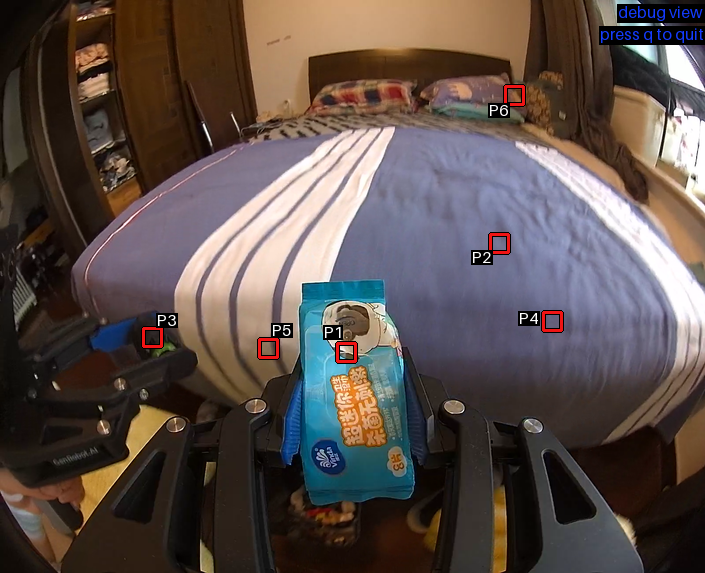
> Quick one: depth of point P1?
Close to 10.6 cm.
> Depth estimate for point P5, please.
I'd estimate 25.3 cm.
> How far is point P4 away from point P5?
About 27.0 cm, straight-line.
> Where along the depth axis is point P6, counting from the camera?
It's about 113.2 cm away.
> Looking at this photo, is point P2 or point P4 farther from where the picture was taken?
Point P2.
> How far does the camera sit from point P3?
The depth is 12.7 cm.
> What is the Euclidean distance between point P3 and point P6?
roughly 195.6 cm
